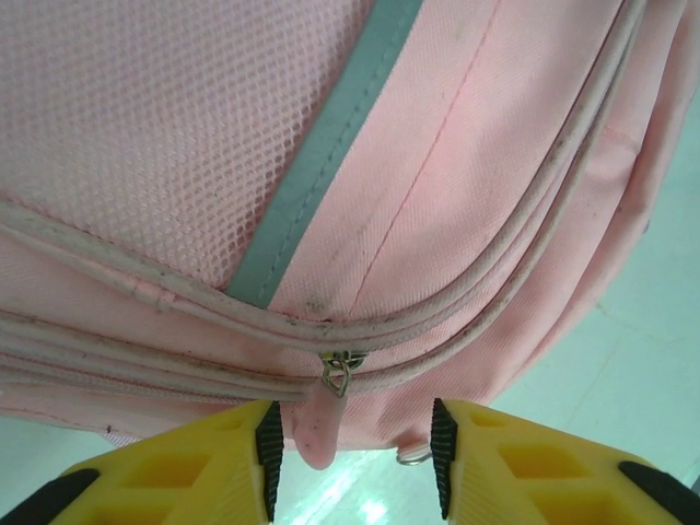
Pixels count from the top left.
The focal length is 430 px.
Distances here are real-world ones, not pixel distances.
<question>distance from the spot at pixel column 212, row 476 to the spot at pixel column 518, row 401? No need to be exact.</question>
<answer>Around 209 mm.</answer>
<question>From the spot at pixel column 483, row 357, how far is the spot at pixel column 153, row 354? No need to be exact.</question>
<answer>The distance is about 102 mm.</answer>
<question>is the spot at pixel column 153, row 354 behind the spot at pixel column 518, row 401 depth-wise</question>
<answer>no</answer>
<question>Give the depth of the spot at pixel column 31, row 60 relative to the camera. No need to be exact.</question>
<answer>74 mm from the camera.</answer>
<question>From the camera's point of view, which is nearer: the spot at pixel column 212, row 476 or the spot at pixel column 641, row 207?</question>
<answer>The spot at pixel column 212, row 476 is closest.</answer>
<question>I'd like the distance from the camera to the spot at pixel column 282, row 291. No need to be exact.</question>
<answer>Estimated at 99 mm.</answer>
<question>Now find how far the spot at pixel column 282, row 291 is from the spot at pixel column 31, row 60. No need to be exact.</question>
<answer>roughly 63 mm</answer>
